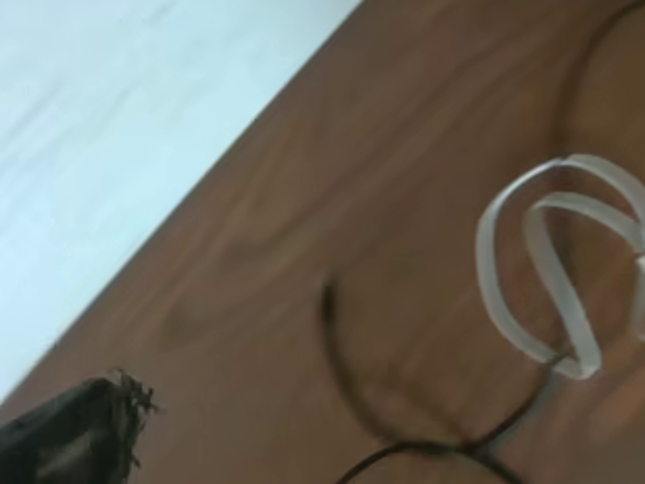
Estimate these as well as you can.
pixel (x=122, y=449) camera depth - 4 inches.
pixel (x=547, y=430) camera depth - 16 inches.
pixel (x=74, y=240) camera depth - 22 inches.
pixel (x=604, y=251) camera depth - 15 inches.
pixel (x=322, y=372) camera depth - 19 inches.
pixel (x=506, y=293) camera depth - 17 inches.
